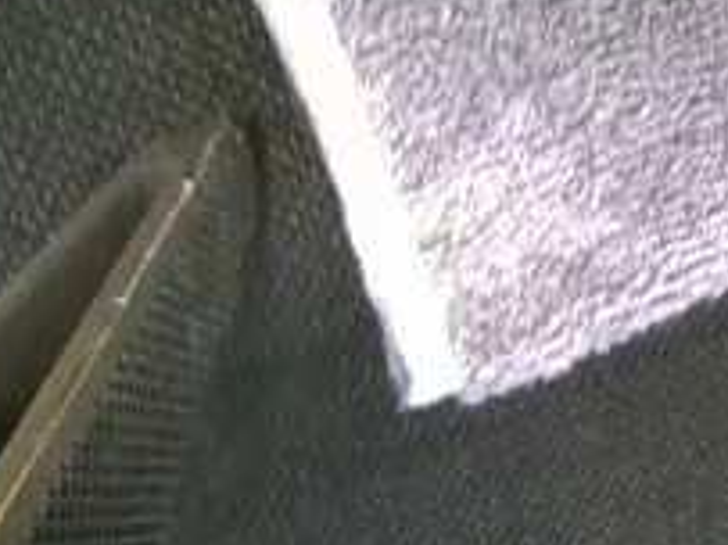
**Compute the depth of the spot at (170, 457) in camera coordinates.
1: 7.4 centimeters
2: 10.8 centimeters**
2

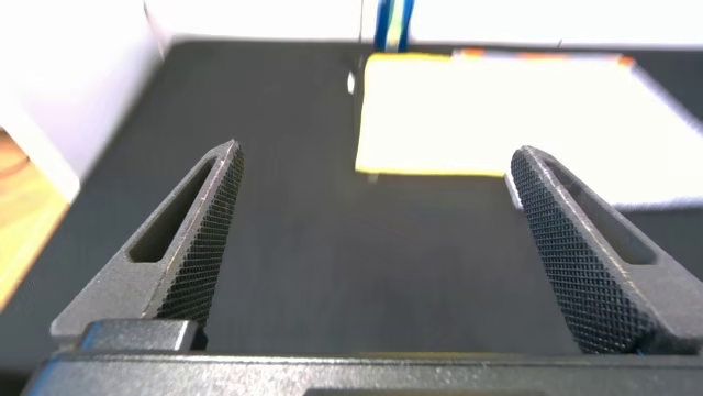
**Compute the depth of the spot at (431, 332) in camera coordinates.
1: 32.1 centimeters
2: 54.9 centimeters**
1

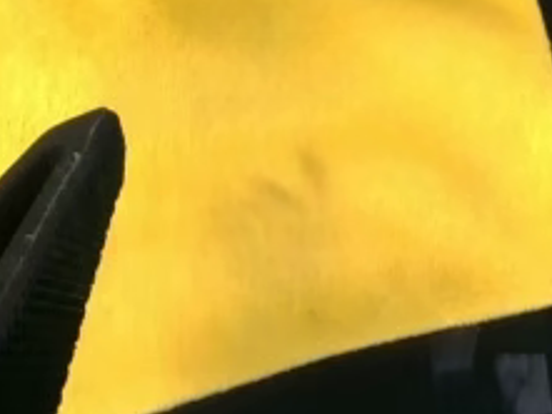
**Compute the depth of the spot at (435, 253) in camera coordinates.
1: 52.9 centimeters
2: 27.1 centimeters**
2

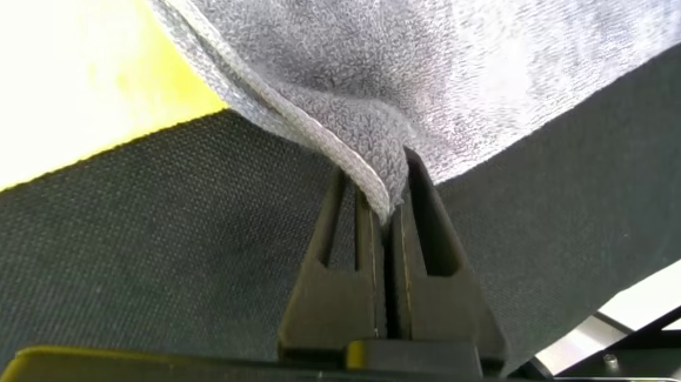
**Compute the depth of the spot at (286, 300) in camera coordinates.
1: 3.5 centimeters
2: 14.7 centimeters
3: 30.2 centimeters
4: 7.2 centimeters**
2

